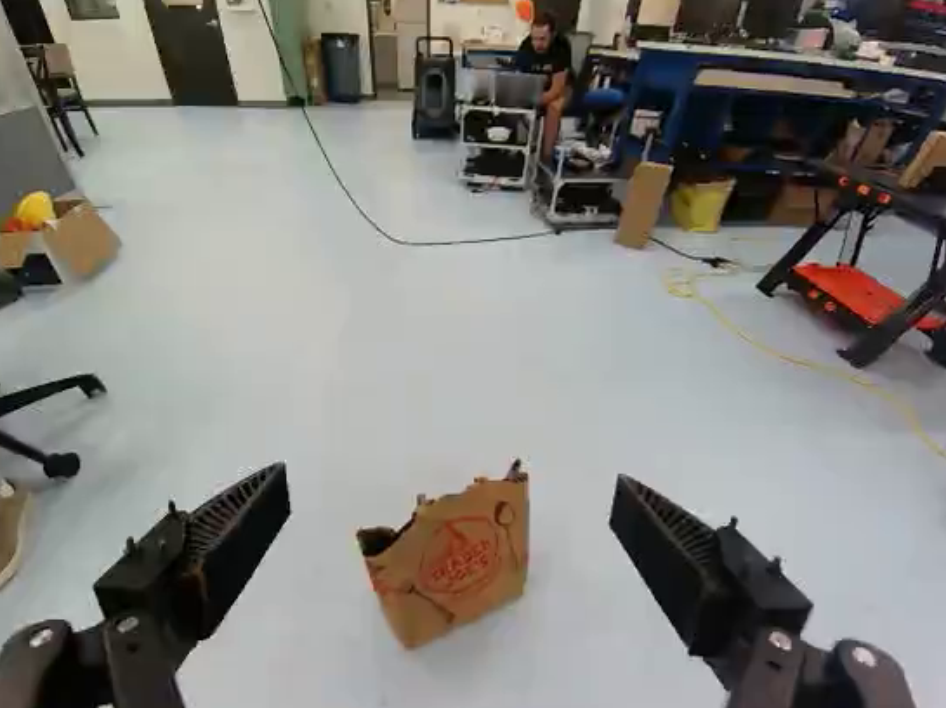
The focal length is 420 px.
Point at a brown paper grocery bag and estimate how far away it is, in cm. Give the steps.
Position in the image: (457, 563)
Endpoints: (375, 591), (528, 525)
Apparent span = √((528 - 375)² + (591 - 525)²) = 167 px
True span ≈ 33.6 cm
Depth = focal length · true span / apparent span = 420 · 33.6 / 167 = 84.5 cm
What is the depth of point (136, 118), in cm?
545.4
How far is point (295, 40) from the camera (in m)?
5.756
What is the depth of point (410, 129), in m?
5.263
